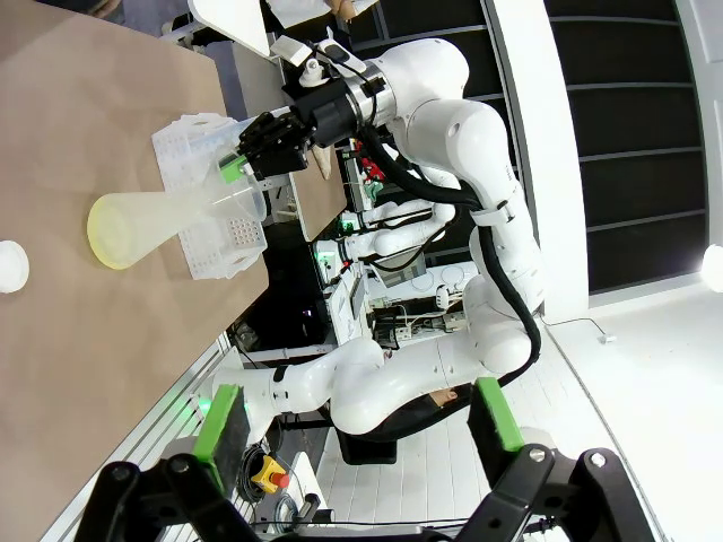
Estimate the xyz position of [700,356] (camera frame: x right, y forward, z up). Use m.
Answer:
(3.469, 3.069, -0.795)

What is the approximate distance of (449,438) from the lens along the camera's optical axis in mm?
3335

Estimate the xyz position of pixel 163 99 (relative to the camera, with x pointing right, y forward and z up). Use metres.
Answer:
(-0.363, 0.644, 0.329)

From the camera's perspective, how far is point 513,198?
50.2cm

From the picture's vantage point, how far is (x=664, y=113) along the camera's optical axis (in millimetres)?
3945

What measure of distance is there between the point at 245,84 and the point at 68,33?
11.130 feet

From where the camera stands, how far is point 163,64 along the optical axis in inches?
25.38

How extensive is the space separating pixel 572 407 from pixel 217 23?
374.8 cm

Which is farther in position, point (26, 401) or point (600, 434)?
point (600, 434)

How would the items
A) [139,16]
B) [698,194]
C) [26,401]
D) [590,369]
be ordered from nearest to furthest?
[26,401]
[139,16]
[590,369]
[698,194]

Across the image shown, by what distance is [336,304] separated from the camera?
205.9cm

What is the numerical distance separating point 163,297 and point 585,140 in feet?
16.592

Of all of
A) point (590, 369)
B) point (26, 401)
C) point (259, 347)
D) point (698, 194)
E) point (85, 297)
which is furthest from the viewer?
point (698, 194)

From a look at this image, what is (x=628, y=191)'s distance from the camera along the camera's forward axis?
14.271 ft

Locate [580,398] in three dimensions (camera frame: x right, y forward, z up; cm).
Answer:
(203.7, 330.4, -111.1)

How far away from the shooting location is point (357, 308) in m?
2.526

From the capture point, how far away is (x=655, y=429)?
253.5 cm

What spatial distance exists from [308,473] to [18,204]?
116.0 centimetres

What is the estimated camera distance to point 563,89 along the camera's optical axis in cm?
405.6

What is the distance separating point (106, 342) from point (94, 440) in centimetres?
12.8

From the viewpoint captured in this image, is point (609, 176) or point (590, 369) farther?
point (609, 176)

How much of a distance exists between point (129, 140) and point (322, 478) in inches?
129.08

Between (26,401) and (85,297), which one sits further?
(85,297)
